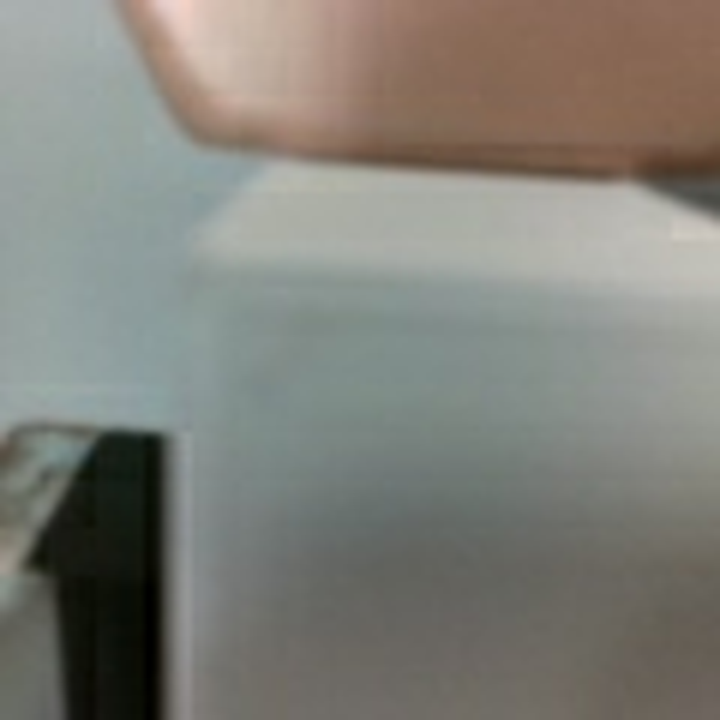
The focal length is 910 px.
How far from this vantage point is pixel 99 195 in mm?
294

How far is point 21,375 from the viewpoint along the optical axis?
31.6cm

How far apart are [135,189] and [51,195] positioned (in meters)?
0.027

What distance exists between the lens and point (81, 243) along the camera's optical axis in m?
0.300

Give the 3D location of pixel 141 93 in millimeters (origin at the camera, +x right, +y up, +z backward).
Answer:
(-77, 91, -284)

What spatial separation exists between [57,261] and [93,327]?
2.4cm

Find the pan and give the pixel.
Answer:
(453, 75)

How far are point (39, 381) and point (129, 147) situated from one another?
8.8 cm

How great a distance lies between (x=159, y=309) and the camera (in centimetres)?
30.9

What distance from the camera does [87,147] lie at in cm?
28.9

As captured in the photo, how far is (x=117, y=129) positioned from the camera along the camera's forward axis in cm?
28.7

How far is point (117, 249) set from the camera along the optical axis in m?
0.301

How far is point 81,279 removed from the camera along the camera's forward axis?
0.998 ft

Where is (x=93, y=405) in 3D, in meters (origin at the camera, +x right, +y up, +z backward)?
(-0.104, -0.006, -0.320)

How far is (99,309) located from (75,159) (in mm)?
49
